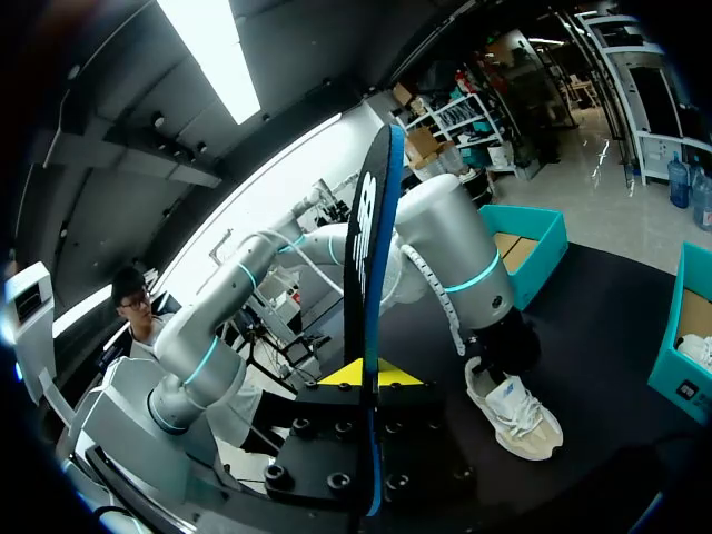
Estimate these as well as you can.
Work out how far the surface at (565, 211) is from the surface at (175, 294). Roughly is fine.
6.9 m
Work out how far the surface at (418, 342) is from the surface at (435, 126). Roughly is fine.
4.4 m
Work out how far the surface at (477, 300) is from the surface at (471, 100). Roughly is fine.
3.5 m
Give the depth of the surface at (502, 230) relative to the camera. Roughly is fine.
0.8 m
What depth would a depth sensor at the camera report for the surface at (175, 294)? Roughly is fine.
4.0 m
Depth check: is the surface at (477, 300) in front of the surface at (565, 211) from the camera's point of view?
yes
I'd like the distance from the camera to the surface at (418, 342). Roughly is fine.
0.7 m
